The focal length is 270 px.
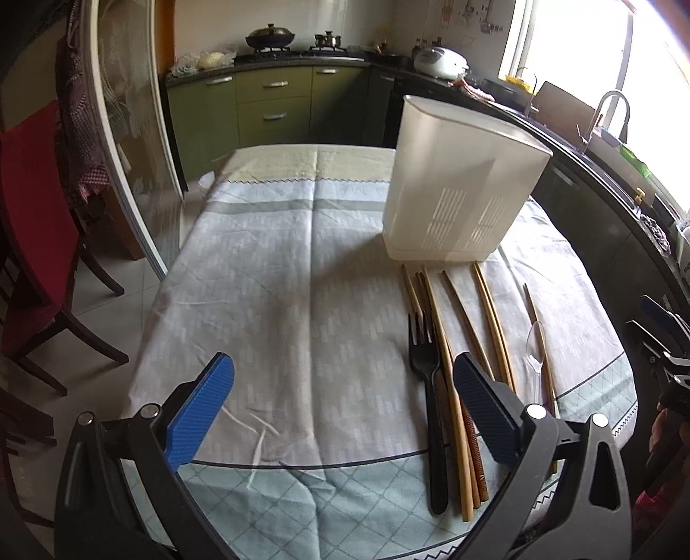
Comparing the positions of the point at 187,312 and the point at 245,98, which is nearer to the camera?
the point at 187,312

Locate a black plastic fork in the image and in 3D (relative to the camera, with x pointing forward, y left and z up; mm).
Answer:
[425,375], at (196, -66, -74)

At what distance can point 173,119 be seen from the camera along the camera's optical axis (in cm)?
107.8

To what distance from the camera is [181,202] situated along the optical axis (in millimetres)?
1367

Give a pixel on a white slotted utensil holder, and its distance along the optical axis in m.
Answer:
(457, 190), 0.203 m

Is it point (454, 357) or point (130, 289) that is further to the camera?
point (130, 289)

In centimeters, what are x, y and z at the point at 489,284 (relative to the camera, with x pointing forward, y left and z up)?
(26.9, -16.7, -0.2)

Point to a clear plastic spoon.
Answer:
[537,358]

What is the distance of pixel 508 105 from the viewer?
3.398 ft

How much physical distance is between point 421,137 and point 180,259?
0.262 m

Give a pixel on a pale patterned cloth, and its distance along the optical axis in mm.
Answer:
(280, 302), 233 mm

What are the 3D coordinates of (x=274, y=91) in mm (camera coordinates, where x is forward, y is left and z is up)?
(1249, 404, 1139)

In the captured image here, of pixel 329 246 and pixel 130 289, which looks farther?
pixel 130 289

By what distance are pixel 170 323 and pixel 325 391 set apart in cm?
15.2

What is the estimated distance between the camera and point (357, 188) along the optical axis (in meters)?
0.359

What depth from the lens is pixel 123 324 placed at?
895 millimetres

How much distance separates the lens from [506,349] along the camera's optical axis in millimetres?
214

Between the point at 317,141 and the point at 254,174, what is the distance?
1533mm

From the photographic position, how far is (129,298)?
981mm

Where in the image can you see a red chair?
(30, 207)

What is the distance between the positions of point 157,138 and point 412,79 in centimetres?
134.0

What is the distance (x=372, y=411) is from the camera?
0.594ft
